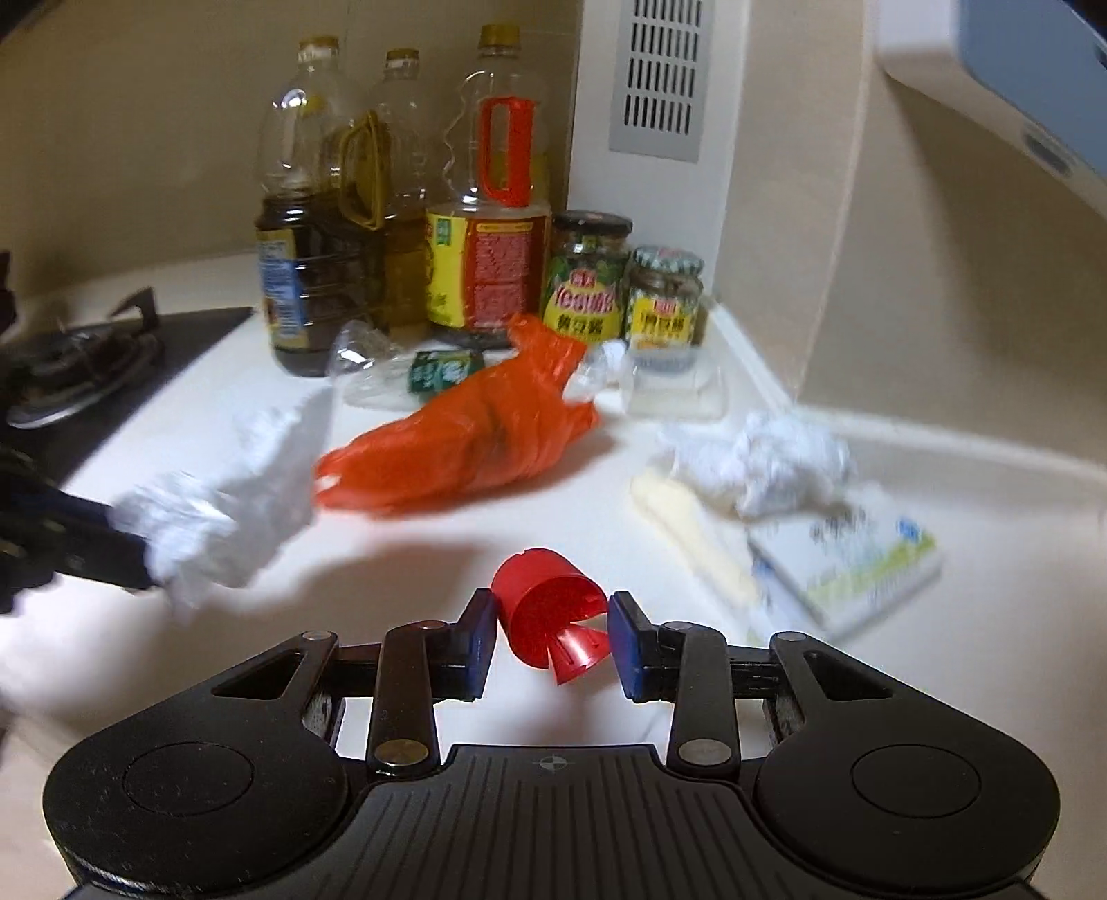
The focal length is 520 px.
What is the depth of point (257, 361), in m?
0.422
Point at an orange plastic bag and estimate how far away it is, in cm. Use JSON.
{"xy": [470, 435], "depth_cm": 25.1}
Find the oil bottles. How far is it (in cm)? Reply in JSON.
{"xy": [483, 229], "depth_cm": 37.9}
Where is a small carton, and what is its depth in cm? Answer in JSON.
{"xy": [851, 554], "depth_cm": 22.7}
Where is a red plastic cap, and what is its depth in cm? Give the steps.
Location: (546, 612)
Edge pixels: (527, 549), (580, 674)
Size in pixels = sqrt((580 - 527)**2 + (674 - 549)**2) = 136 px
Actual size ~ 3.9 cm
Depth = focal length * actual size / size in pixels = 520 * 3.9 / 136 = 14.9 cm
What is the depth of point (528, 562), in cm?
14.6
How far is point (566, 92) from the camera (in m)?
0.372
